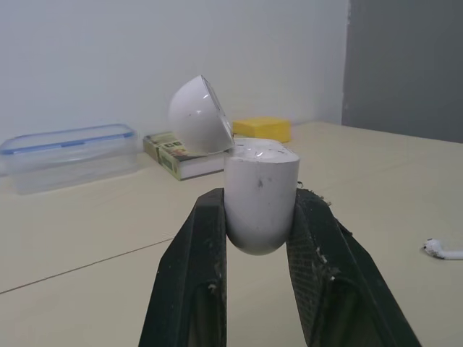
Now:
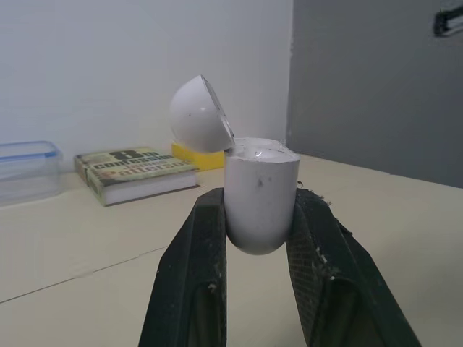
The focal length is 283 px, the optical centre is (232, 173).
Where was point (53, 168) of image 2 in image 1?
[130, 147]
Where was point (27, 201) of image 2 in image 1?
[111, 178]
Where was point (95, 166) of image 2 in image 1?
[165, 145]
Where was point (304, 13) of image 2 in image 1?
out of view
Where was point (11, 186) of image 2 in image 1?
[98, 164]
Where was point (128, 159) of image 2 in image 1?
hidden
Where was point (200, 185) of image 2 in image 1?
hidden
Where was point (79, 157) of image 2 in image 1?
[148, 137]
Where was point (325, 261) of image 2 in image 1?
on the gripper
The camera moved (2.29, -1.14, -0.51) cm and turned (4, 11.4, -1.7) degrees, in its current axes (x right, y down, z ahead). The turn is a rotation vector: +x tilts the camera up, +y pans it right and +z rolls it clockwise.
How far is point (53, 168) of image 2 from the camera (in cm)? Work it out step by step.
Match in image 1: (130, 147)
Lens distortion: small
With the camera's turn undone = (130, 147) rotated by (-4, -11.4, 1.7) degrees = (62, 161)
Shift in x = 62 - 53 = 9 px, too small to triangulate
Depth by eye ≈ 47.6 cm
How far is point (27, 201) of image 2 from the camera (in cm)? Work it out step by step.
Match in image 1: (111, 178)
Lens distortion: small
With the camera's turn undone = (111, 178) rotated by (-4, -11.4, 1.7) degrees = (36, 195)
Shift in x = 36 - 27 = 9 px, too small to triangulate
Depth by eye ≈ 45.5 cm
